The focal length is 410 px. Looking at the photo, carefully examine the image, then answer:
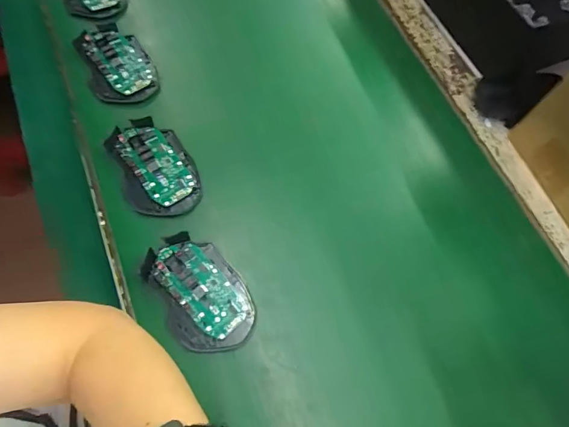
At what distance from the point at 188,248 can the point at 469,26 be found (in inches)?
23.83

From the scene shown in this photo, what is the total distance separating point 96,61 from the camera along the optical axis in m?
0.507

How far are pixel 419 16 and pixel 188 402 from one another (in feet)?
1.776

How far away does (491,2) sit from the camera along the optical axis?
0.646m

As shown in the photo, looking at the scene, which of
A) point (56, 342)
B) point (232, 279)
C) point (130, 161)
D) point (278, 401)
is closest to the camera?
point (56, 342)

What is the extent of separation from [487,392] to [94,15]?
0.682 meters

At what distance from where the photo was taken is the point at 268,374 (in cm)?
36.2

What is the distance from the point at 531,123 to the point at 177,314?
410mm

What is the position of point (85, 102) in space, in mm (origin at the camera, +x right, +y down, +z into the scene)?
(-237, -133, 492)

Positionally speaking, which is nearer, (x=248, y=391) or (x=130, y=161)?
(x=248, y=391)

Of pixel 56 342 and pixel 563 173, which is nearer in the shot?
pixel 56 342

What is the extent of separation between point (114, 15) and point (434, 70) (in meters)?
0.421

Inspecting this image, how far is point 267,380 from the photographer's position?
36.1cm

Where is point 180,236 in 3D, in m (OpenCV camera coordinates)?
(-0.102, 0.023, 0.405)

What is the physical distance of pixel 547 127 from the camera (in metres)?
0.420

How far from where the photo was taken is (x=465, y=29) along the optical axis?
695 mm

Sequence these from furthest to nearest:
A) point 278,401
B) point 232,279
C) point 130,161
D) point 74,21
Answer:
point 74,21 → point 130,161 → point 232,279 → point 278,401

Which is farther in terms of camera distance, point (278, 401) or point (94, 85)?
point (94, 85)

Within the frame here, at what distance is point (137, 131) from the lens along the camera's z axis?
0.458 meters

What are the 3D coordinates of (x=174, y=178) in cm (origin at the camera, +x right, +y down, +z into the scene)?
(-11.5, -3.6, 43.1)

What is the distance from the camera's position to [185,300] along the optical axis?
0.374 meters

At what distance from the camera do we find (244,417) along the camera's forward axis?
0.356 m

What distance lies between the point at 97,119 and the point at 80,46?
0.390 feet
